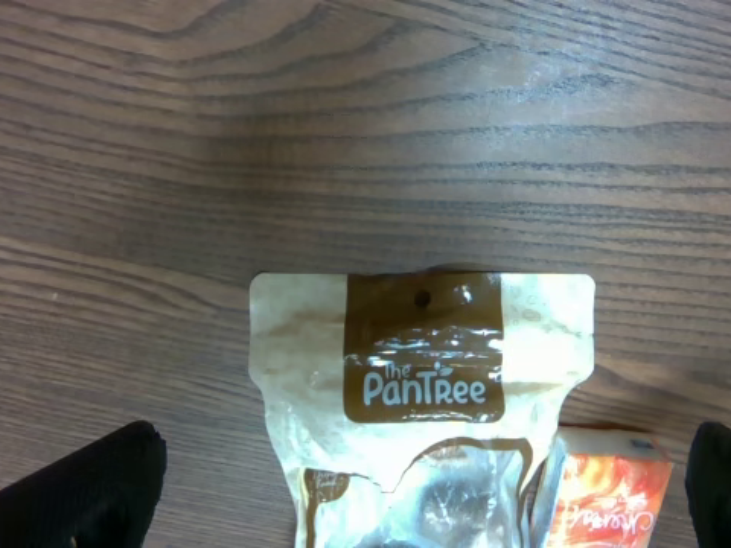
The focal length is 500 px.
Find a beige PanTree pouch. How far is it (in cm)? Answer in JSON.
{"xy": [418, 367], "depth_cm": 21.2}
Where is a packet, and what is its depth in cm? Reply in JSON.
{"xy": [606, 466], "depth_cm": 22.6}
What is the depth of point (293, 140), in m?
0.205
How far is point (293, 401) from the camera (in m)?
0.218
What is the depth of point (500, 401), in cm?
21.3
